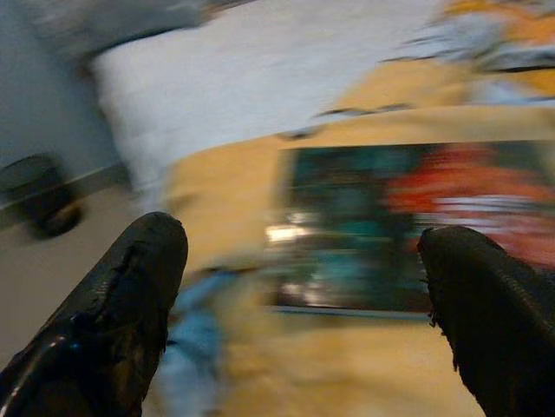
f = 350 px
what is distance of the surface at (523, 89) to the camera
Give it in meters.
Depth: 0.315 meters.
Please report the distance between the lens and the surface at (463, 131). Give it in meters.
I'd estimate 0.276 meters.
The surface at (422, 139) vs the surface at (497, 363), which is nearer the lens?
Closer: the surface at (497, 363)
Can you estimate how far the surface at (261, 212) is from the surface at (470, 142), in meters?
Roughly 0.168 meters in a straight line.
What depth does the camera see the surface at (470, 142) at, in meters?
0.267 meters or so.
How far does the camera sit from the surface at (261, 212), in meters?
Somewhere near 0.271 meters.
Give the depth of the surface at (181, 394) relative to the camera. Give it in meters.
Its depth is about 0.280 meters.
